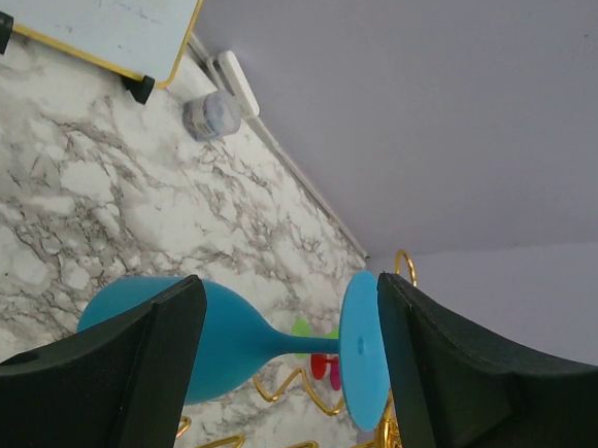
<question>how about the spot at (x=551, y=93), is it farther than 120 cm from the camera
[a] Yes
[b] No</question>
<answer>[b] No</answer>
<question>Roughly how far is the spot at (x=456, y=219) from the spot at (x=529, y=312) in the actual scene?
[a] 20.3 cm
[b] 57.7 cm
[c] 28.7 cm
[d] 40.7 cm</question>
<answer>[c] 28.7 cm</answer>
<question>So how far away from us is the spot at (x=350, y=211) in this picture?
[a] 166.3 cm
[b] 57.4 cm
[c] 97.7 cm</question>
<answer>[c] 97.7 cm</answer>
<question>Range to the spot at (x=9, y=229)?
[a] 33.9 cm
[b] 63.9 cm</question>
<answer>[a] 33.9 cm</answer>
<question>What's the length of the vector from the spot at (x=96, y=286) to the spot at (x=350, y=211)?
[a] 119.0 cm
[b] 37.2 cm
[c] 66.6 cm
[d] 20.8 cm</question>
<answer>[c] 66.6 cm</answer>
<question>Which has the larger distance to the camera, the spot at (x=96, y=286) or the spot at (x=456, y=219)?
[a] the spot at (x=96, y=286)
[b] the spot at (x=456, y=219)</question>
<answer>[b] the spot at (x=456, y=219)</answer>
